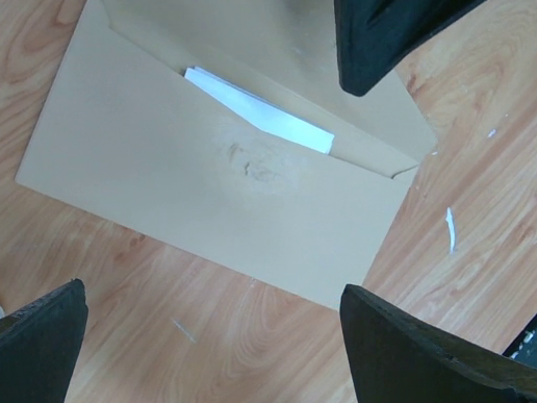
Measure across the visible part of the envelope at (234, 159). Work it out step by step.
Physical size ≈ 22.0 cm
Opposite edges: (53, 84), (390, 224)
Apparent size = √((390 - 53)² + (224 - 84)²) = 365 px
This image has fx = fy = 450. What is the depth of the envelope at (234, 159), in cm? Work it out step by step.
Depth = focal length × physical size / apparent size = 450 × 22.0 / 365 = 27.1 cm
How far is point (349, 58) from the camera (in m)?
0.184
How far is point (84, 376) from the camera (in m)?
0.265
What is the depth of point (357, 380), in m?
0.133
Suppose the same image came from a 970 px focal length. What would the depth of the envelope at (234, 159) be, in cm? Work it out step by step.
Depth = focal length × physical size / apparent size = 970 × 22.0 / 365 = 58.5 cm
